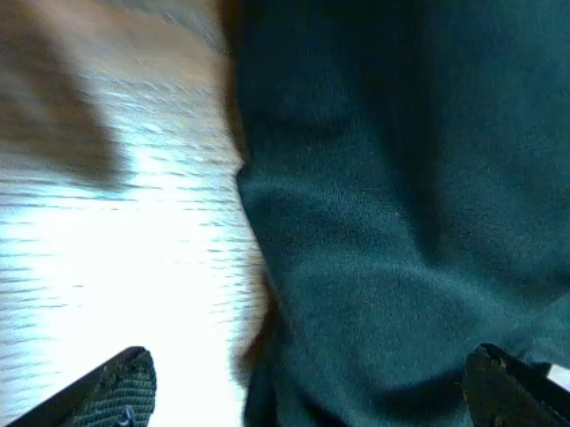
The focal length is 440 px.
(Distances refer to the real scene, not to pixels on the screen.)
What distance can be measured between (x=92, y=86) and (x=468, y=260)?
0.123m

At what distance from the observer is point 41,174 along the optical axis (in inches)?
4.12

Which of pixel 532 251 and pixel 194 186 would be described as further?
pixel 532 251

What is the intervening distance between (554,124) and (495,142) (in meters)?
0.026

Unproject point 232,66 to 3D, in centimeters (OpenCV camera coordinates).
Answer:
(-1.3, -3.6, 10.8)

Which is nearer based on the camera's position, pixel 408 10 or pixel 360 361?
pixel 408 10

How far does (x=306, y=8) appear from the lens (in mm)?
104

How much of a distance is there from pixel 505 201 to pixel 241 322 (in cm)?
10.0

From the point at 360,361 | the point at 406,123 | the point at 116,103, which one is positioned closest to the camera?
the point at 116,103

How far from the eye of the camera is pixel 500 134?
13.3cm

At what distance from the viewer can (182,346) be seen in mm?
149

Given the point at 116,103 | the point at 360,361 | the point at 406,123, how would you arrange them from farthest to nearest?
the point at 360,361 → the point at 406,123 → the point at 116,103

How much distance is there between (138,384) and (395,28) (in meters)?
0.103

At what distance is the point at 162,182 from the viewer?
4.59 inches

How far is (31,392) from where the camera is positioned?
0.445 ft

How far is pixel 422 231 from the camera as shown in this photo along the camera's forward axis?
135 mm

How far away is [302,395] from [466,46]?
0.395 ft

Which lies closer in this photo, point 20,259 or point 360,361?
point 20,259

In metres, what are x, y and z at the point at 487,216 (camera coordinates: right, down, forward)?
(0.068, 0.001, 0.144)

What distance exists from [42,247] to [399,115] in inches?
3.95

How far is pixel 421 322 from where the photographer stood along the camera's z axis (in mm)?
148

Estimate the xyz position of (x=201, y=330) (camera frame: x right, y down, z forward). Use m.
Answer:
(-0.028, 0.039, 0.149)

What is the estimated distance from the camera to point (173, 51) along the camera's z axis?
0.101 metres
